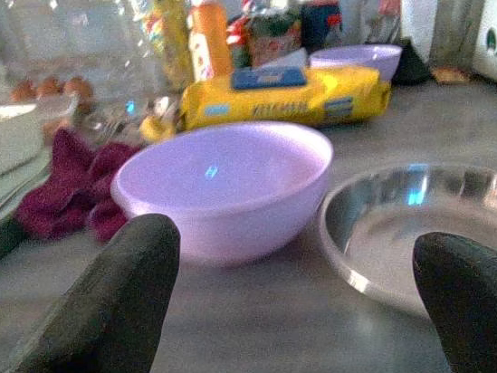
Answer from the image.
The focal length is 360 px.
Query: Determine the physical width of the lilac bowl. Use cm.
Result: approximately 11.8 cm
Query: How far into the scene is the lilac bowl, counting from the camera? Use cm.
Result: approximately 28.4 cm
